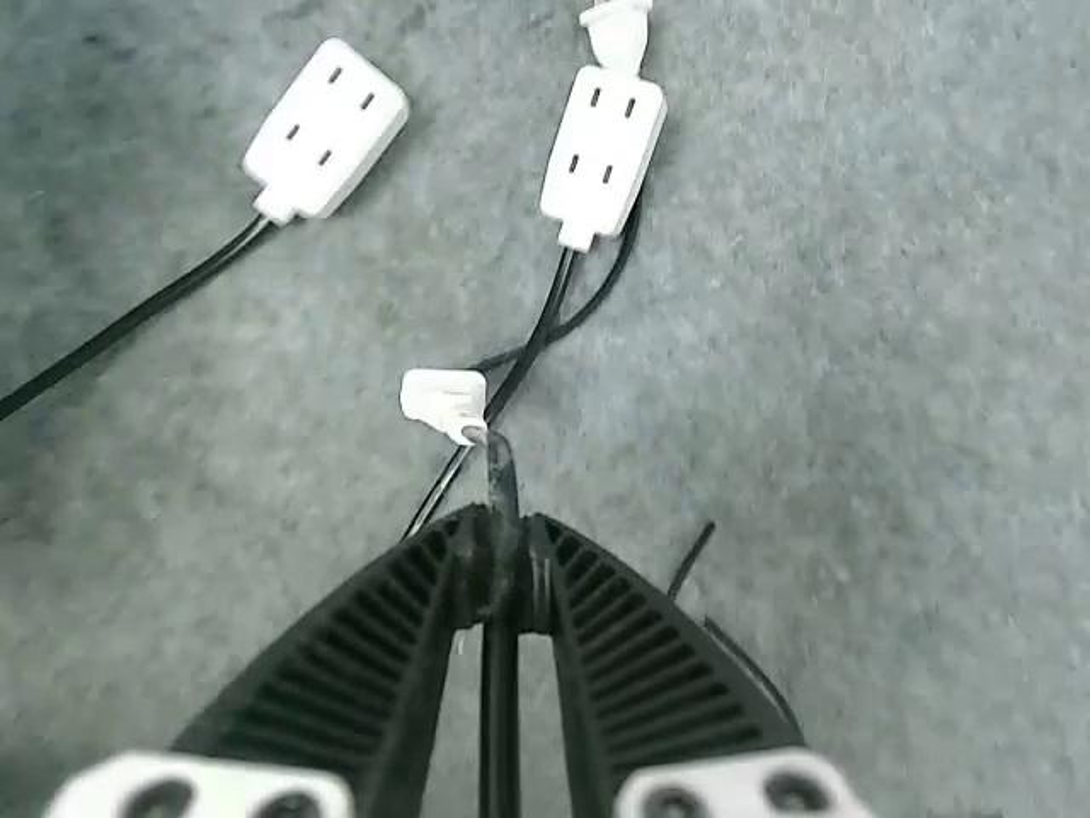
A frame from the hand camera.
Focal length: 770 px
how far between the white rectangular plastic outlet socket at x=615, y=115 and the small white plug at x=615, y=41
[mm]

29 millimetres

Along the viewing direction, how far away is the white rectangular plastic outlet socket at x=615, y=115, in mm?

282 millimetres

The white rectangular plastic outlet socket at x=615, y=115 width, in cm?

3.5 centimetres

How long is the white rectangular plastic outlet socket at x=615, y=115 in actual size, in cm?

6.4 centimetres

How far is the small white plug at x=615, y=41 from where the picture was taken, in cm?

28.7 centimetres

